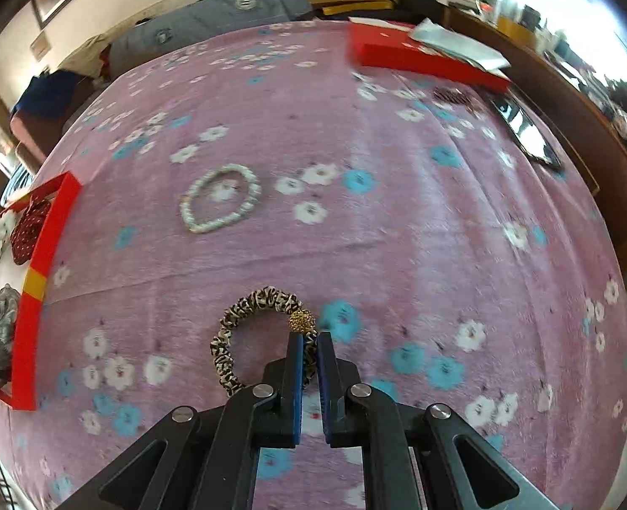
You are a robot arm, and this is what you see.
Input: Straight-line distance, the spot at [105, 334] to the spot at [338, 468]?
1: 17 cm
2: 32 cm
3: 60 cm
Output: 1
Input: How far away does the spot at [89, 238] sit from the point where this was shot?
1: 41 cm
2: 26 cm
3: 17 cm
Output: 3
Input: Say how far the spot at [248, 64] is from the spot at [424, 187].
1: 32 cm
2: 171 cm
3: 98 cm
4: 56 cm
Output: 1
